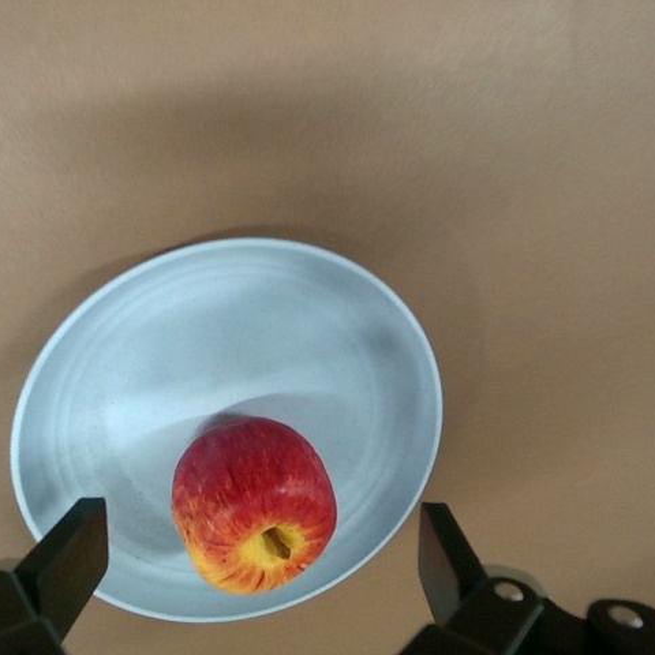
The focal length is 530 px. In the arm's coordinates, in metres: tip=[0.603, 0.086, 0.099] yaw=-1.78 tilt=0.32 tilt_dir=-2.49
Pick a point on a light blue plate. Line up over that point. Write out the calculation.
Light blue plate: pixel (225, 328)
Spot straight below the gripper: (234, 434)
Offset right in the picture ≈ 0.002 m
Offset up in the picture ≈ 0.038 m
Picture right, in the arm's axes = (cos(yaw), sin(yaw)) = (cos(-1.78), sin(-1.78)) = (-0.208, -0.978)
Picture up, in the arm's axes = (-sin(yaw), cos(yaw)) = (0.978, -0.208)
Move = offset right * picture right + offset up * picture up = 0.002 * (-0.208, -0.978) + 0.038 * (0.978, -0.208) = (0.037, -0.010) m
Target = tip + move = (0.603, 0.086) + (0.037, -0.010) = (0.640, 0.076) m
Length of the move = sqrt(0.037^2 + (-0.010)^2) = 0.038 m
Lined up to begin with (within 0.02 m)? 0.038 >= 0.02, so no
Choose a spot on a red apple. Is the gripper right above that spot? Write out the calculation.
Red apple: pixel (254, 502)
Spot straight below the gripper: (234, 434)
Offset right in the picture ≈ 0.004 m
Offset up in the picture ≈ -0.018 m
Picture right, in the arm's axes = (cos(yaw), sin(yaw)) = (cos(-1.78), sin(-1.78)) = (-0.208, -0.978)
Picture up, in the arm's axes = (-sin(yaw), cos(yaw)) = (0.978, -0.208)
Move = offset right * picture right + offset up * picture up = 0.004 * (-0.208, -0.978) + (-0.018) * (0.978, -0.208) = (-0.018, 0.000) m
Target = tip + move = (0.603, 0.086) + (-0.018, 0.000) = (0.585, 0.086) m
Length of the move = sqrt((-0.018)^2 + 0.000^2) = 0.018 m
Lined up (within 0.02 m)? 0.018 < 0.02, so yes
